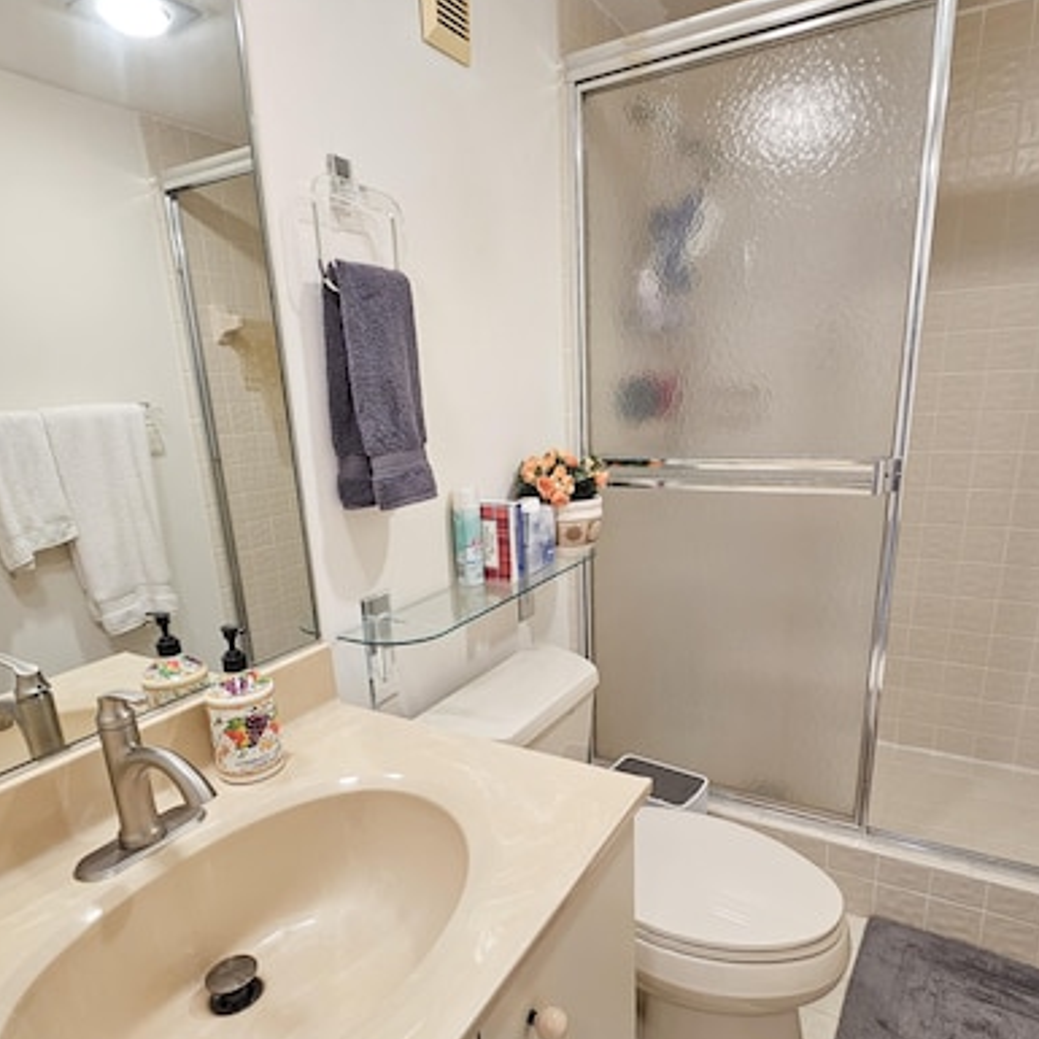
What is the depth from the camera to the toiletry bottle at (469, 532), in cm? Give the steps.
Edges: (464, 490), (472, 586)
Actual size parallel to the image plane: about 20.0 cm
Size in the image = sqrt((472 - 464)^2 + (586 - 490)^2) = 96 px
Focal length: about 710 px
Distance from the camera = focal length * actual size / size in the image = 710 * 20.0 / 96 = 147.9 cm
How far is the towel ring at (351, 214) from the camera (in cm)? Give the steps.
Edges: (327, 153), (327, 275)
Actual size parallel to the image plane: about 19.8 cm
Size in the image = 275 - 153 = 122 px
Distance from the camera = focal length * actual size / size in the image = 710 * 19.8 / 122 = 115.2 cm
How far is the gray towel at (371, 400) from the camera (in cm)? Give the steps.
Edges: (356, 261), (388, 511)
Actual size parallel to the image plane: about 41.0 cm
Size in the image = sqrt((388 - 356)^2 + (511 - 261)^2) = 252 px
Distance from the camera = focal length * actual size / size in the image = 710 * 41.0 / 252 = 115.5 cm
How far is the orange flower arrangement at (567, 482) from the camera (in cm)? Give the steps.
Edges: (518, 469), (604, 488)
Actual size parallel to the image plane: about 20.1 cm
Size in the image = sqrt((604 - 518)^2 + (488 - 469)^2) = 88 px
Distance from the camera = focal length * actual size / size in the image = 710 * 20.1 / 88 = 162.2 cm
